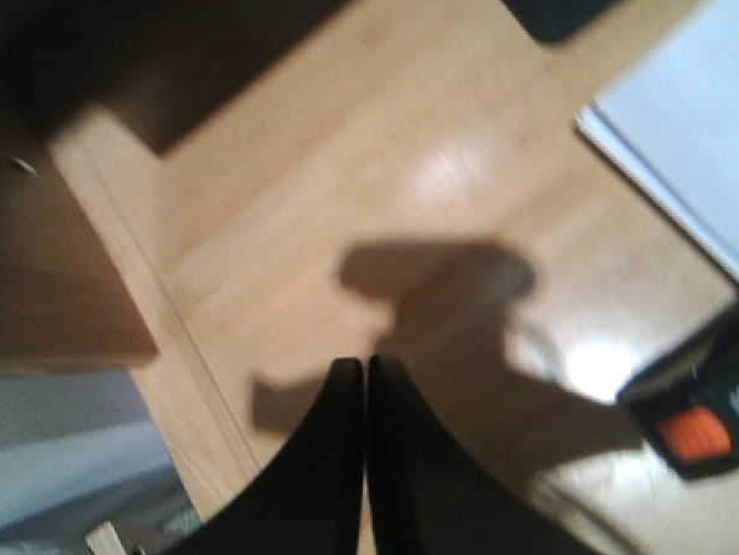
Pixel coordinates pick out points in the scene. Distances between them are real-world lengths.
The vector from point 630,353 to point 649,268 has a length of 37 mm.
The white rectangular paper located at 694,116 lies at a distance from point 701,172 of about 25 mm.
Of point 513,451 and point 83,37, the one with the larger depth is point 83,37.
The depth gap between the white rectangular paper located at 694,116 and the farther point 359,345 is 40 mm.
Comparing point 649,268 and point 7,37, the more distant object is point 7,37.
